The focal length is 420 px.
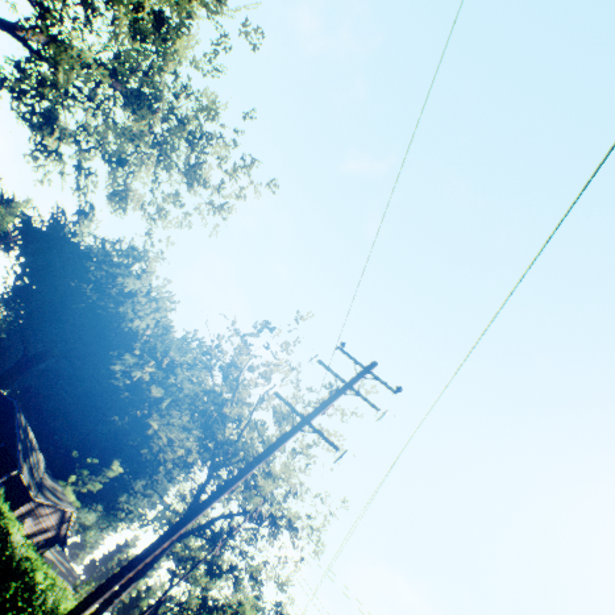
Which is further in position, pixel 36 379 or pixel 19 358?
pixel 19 358

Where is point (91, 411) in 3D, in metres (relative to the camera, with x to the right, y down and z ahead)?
(-30.00, 14.43, 53.95)

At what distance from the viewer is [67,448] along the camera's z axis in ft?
166

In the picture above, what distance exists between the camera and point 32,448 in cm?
3102

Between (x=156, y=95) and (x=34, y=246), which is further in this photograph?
(x=34, y=246)

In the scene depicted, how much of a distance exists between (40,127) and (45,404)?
53.1 m

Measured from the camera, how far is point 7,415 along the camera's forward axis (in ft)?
94.6

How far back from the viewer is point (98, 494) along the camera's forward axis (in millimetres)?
64271

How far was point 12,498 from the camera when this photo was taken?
95.2ft

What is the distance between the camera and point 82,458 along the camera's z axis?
50.7 m

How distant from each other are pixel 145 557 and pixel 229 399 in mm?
29908

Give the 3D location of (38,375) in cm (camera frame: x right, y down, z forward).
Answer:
(-3834, 980, 5512)

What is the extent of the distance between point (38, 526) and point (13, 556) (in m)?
18.8

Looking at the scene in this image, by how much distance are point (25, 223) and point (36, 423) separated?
3047 centimetres

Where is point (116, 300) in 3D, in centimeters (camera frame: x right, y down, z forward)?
(-2725, -76, 5693)

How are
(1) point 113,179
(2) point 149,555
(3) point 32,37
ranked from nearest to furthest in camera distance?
1. (2) point 149,555
2. (3) point 32,37
3. (1) point 113,179

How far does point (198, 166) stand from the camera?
20.5 m

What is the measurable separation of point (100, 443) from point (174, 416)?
10702mm

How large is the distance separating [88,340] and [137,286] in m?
11.0

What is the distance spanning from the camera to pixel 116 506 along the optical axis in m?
58.2

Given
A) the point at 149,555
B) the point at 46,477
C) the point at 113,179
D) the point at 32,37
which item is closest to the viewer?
the point at 149,555

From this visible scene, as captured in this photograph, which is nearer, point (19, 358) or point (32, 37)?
point (32, 37)

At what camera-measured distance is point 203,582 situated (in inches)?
1733
